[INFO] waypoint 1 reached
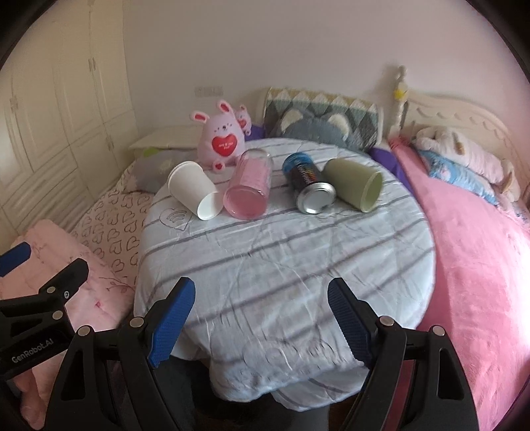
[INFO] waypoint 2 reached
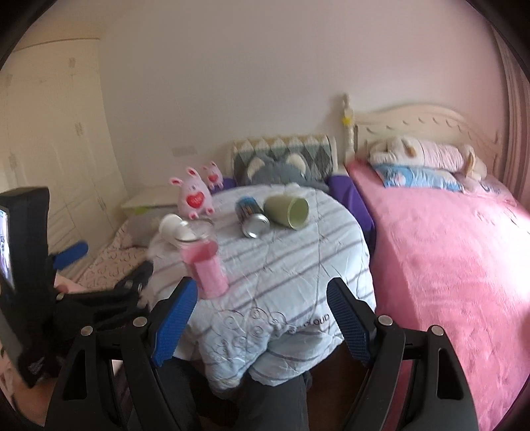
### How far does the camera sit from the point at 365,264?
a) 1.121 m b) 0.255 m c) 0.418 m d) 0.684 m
c

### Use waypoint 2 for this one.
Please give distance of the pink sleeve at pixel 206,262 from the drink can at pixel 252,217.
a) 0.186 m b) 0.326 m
a

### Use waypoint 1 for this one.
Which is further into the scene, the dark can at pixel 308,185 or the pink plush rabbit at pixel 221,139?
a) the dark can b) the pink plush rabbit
b

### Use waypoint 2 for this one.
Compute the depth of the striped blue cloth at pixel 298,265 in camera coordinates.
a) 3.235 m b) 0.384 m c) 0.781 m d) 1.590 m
b

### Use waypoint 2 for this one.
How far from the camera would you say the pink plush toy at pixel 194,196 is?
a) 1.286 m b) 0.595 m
b

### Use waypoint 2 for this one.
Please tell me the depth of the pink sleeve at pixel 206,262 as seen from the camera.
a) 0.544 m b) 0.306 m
b

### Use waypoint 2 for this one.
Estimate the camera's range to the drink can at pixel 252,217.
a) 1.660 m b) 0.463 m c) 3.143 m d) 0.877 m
b

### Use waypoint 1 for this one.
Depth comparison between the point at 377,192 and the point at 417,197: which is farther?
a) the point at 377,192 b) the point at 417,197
b

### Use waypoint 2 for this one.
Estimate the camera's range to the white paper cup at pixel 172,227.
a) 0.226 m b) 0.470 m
b

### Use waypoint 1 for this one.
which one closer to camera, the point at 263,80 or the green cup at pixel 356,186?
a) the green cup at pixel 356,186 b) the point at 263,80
a

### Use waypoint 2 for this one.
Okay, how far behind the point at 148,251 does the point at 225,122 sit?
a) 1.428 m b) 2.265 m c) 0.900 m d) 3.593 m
c

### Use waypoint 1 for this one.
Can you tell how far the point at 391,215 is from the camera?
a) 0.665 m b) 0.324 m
b

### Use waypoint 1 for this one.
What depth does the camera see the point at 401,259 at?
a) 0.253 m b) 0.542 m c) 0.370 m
a

